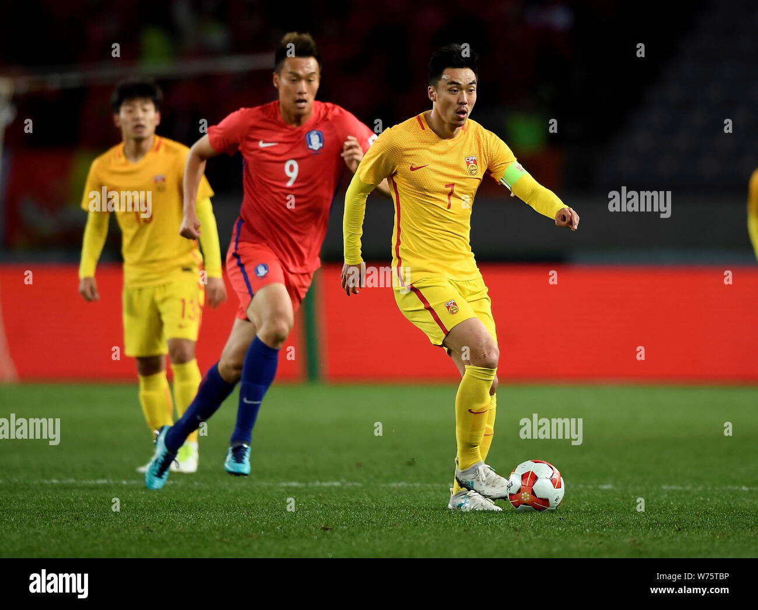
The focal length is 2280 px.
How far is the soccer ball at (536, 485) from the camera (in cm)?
1068.0
